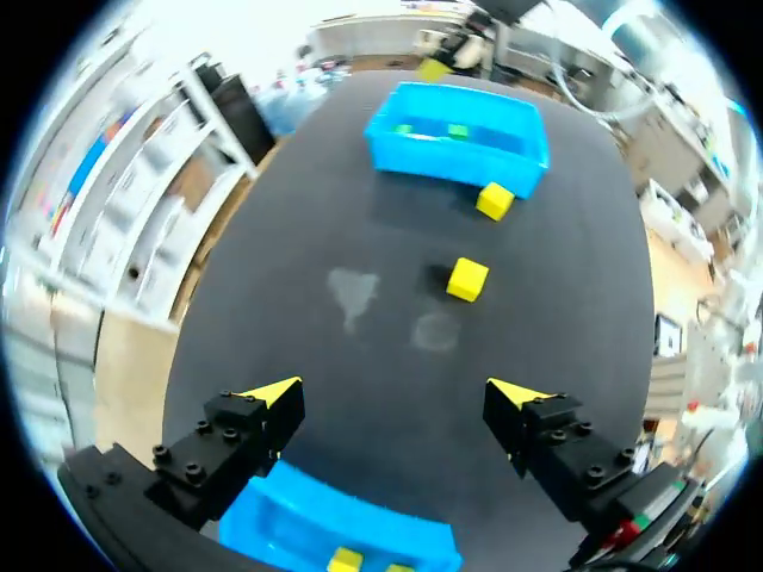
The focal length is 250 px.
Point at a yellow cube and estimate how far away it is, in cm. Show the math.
Position in the image: (467, 279)
Opposite edges: (460, 296), (474, 262)
Size in the image = √((474 − 460)² + (296 − 262)²) = 37 px
Real size ≈ 3.7 cm
Depth = focal length × real size ÷ size in the image = 250 × 3.7 ÷ 37 = 25.0 cm
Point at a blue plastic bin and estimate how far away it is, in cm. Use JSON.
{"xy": [509, 131], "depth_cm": 32.8}
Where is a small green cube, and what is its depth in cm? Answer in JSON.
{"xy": [459, 131], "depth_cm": 30.1}
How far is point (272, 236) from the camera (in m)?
0.313
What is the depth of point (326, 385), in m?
0.244
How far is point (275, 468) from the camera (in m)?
0.193
